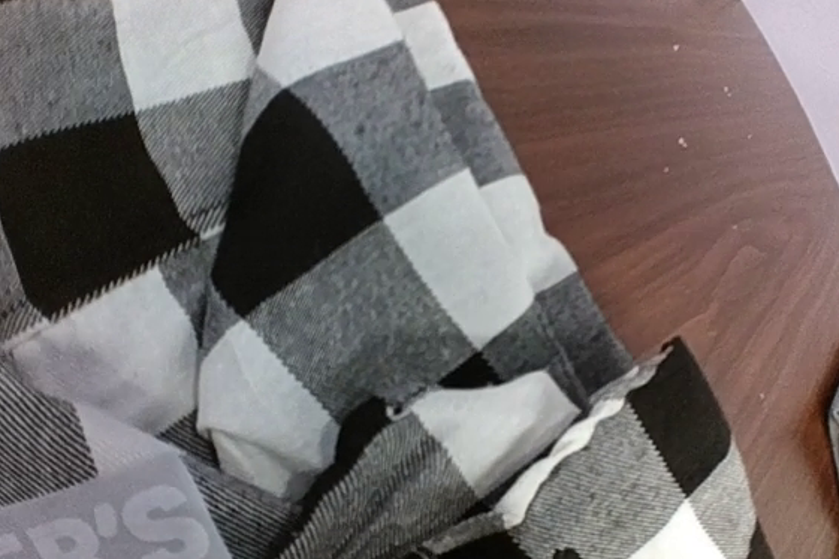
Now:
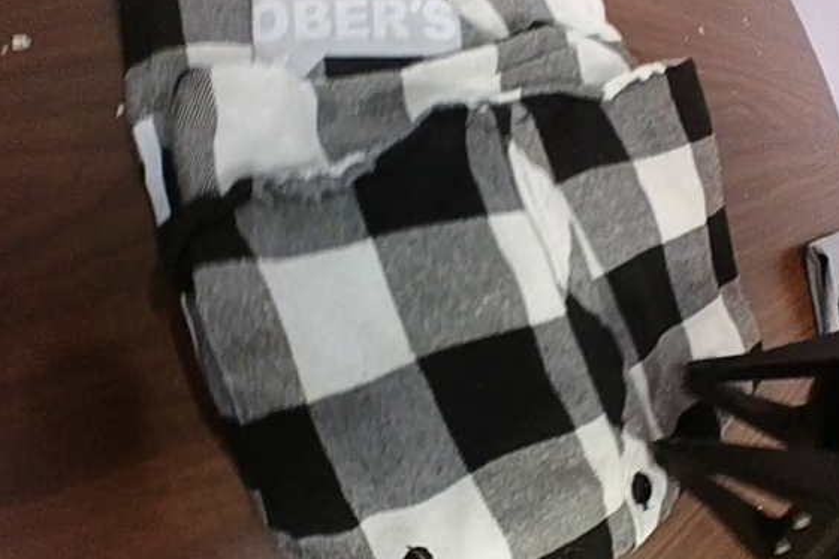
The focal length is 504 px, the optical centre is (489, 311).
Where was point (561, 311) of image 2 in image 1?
out of view
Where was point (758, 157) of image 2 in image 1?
[771, 317]
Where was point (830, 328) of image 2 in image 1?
out of view
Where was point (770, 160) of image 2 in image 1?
[783, 308]
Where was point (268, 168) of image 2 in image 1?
out of view
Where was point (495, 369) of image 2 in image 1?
out of view
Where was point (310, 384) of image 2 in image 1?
out of view
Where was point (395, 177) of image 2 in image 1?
out of view
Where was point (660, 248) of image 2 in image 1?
out of view
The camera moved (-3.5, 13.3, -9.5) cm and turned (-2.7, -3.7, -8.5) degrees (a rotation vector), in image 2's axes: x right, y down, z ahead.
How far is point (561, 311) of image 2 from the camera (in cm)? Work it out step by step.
In image 1: out of view, so can't triangulate
Depth: about 16.8 cm
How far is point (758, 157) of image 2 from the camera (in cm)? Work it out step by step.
In image 1: (771, 317)
Lens distortion: too large to triangulate
Depth: about 33.5 cm
